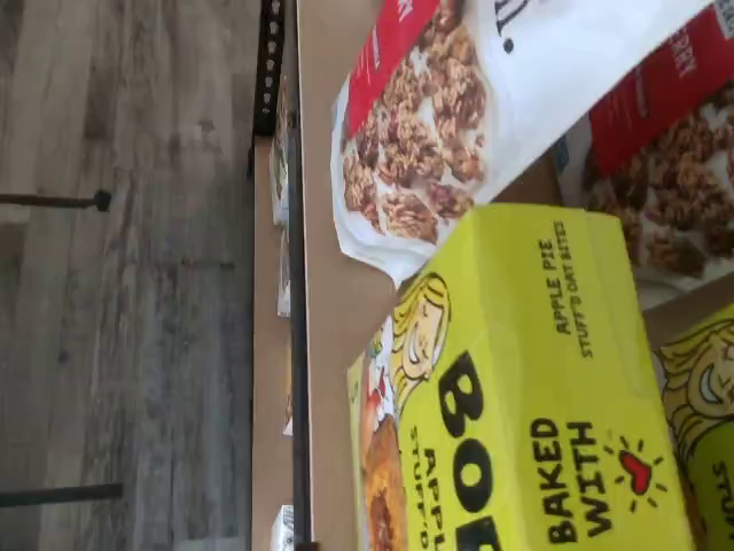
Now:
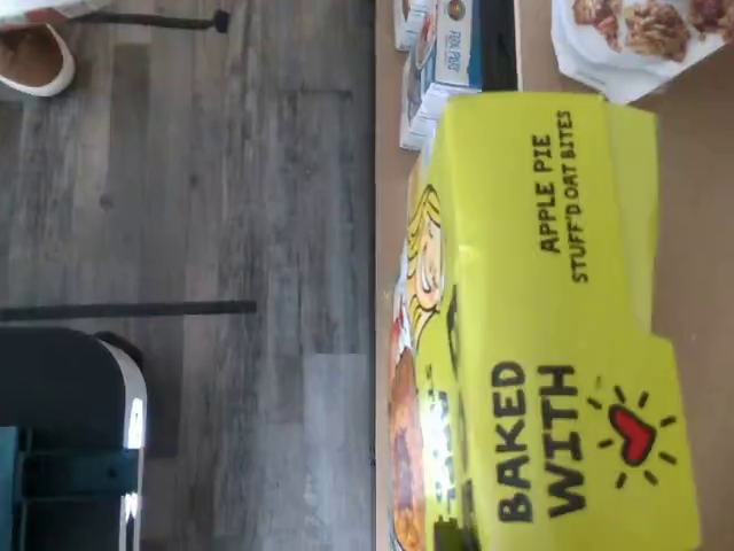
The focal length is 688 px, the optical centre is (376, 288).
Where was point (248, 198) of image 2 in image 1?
[121, 372]
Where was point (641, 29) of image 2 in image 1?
[396, 215]
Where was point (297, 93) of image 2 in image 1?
[178, 266]
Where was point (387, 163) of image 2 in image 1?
[265, 332]
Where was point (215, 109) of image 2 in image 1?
[90, 284]
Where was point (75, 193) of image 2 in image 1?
out of view
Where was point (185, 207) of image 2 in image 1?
[51, 385]
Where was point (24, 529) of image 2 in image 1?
out of view
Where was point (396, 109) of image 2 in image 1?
[274, 280]
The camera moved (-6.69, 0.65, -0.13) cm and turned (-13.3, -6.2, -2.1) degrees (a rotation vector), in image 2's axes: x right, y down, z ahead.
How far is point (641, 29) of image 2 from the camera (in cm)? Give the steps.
Match in image 1: (396, 215)
Lens distortion: small
Corrected for the turn = (396, 215) rotated by (13.3, 6.2, 2.1) degrees = (480, 47)
Disparity in x = 480 - 641 = -161 px
Pixels from centre = 480 - 376 = 104 px
Depth = (focal length · move right - pixels from centre · move ahead) / disparity = (688 · (-6.69) - 104 · (-0.13)) / (-161) = (-4602.72 - (-13.52)) / (-161) = -4589.2 / (-161) = 28.5 cm
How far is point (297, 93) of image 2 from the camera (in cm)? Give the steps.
Match in image 1: (178, 266)
Lens distortion: small
Corrected for the turn = (178, 266) rotated by (13.3, 6.2, 2.1) degrees = (255, 98)
Disparity in x = 255 - 297 = -42 px
Pixels from centre = 255 - 376 = -121 px
Depth = (focal length · move right - pixels from centre · move ahead) / disparity = (688 · (-6.69) - (-121) · (-0.13)) / (-42) = (-4602.72 - 15.73) / (-42) = -4618.45 / (-42) = 110.0 cm
